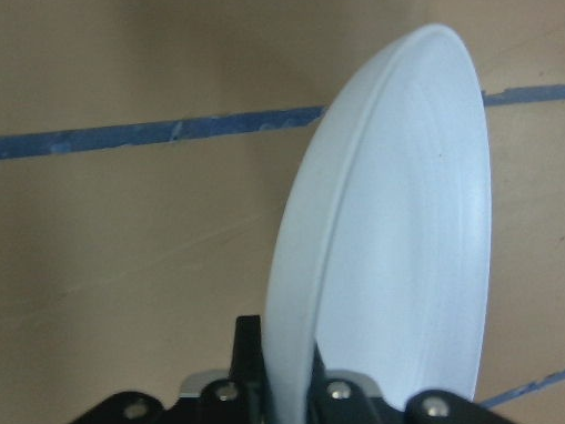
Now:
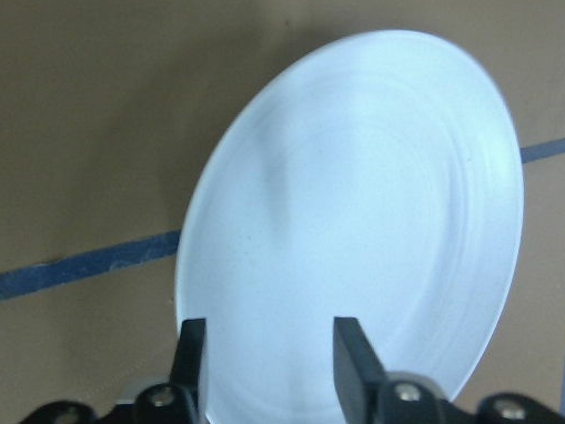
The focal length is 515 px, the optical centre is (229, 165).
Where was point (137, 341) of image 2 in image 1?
[271, 190]
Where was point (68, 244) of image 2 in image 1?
[233, 105]
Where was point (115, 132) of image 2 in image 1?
[276, 22]
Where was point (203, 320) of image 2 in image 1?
moved
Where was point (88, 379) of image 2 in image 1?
[234, 212]
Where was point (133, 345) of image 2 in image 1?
[268, 193]
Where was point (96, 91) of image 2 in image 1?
out of view
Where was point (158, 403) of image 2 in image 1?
on the gripper
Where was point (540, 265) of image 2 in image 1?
out of view
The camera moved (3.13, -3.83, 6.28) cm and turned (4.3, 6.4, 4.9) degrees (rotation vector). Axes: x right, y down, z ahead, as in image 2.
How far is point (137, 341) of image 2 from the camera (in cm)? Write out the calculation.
In image 1: (271, 190)
Lens distortion: small
Without the rotation = (271, 190) rotated by (-4.3, -6.4, -4.9) degrees = (217, 228)
Parallax in y = 228 − 341 = -113 px
Pixels from centre = 228 − 165 = 63 px
Depth = (focal length × move down − pixels from centre × move ahead) ÷ parallax = (515 × (-3.83) − 63 × 6.28) ÷ (-113) = (-1972.45 − 395.64) ÷ (-113) = -2368.09 ÷ (-113) = 21.0 cm
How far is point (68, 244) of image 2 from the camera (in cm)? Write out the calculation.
In image 1: (233, 105)
Lens distortion: small
Without the rotation = (233, 105) rotated by (-4.3, -6.4, -4.9) degrees = (172, 146)
Parallax in x = 172 − 68 = 104 px
Pixels from centre = 172 − 229 = -57 px
Depth = (focal length × move right − pixels from centre × move ahead) ÷ parallax = (515 × 3.13 − (-57) × 6.28) ÷ 104 = (1611.95 − (-357.96)) ÷ 104 = 1969.91 ÷ 104 = 18.9 cm
